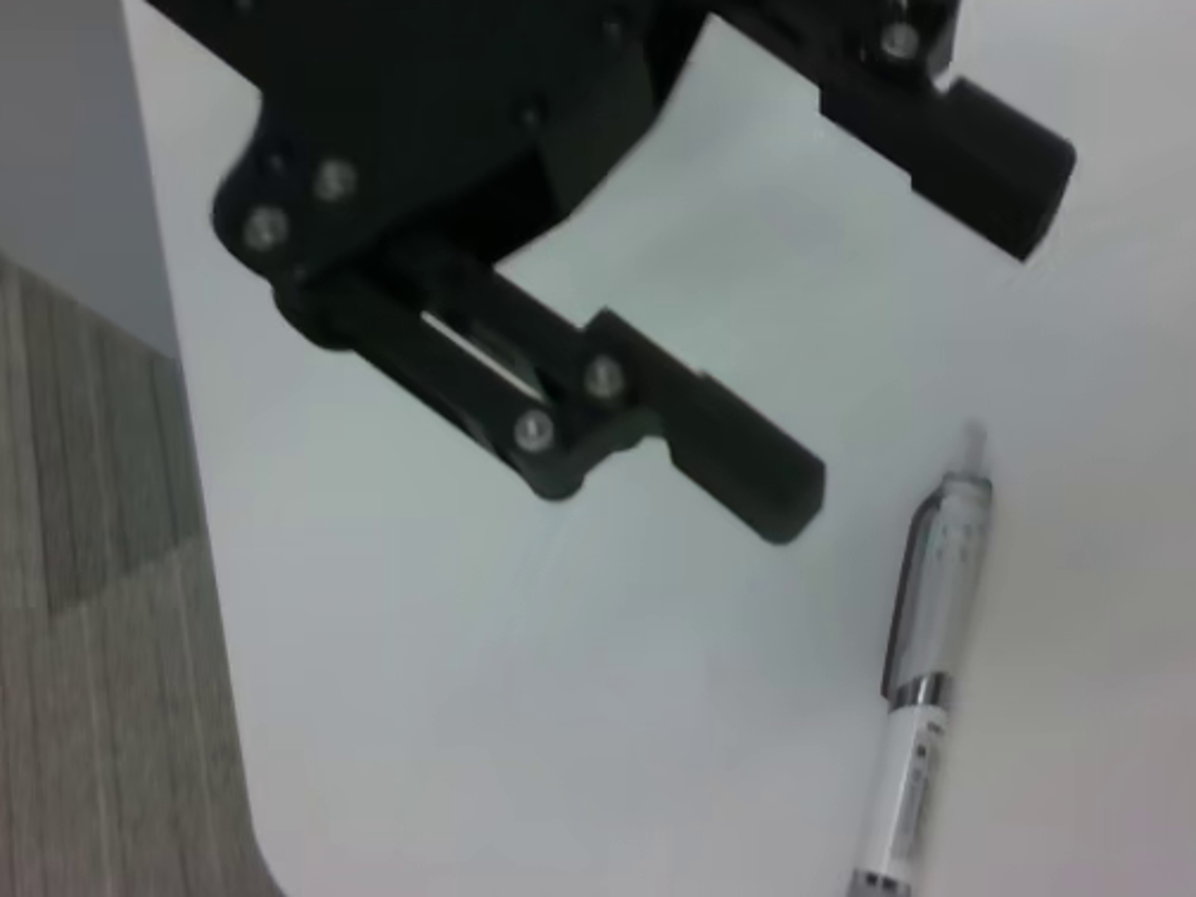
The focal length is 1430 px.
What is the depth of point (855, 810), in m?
0.292
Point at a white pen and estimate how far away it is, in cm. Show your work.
Pixel: (948, 535)
Edge pixels: (889, 655), (957, 669)
Size in pixels = sqrt((957 - 889)^2 + (669 - 655)^2) = 69 px
True size: about 1.4 cm
Distance from the camera = focal length * true size / size in pixels = 1430 * 1.4 / 69 = 29.0 cm
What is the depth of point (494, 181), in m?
0.172
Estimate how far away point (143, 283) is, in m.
0.785
